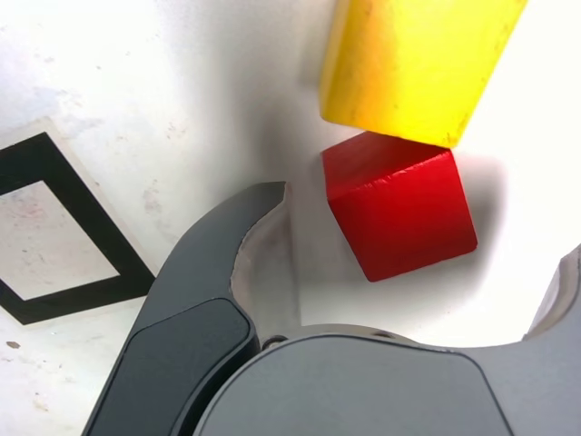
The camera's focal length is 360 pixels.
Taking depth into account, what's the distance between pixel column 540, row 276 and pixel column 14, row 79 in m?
about 0.250 m
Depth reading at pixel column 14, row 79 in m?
about 0.136 m
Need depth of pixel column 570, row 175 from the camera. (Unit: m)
about 0.145 m
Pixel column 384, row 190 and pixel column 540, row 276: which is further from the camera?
pixel column 540, row 276
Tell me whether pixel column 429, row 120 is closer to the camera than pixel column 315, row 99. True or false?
true
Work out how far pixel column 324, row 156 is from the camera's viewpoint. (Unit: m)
about 0.141 m
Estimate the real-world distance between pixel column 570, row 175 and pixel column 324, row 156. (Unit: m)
about 0.102 m
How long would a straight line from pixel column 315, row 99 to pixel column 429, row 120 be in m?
about 0.051 m
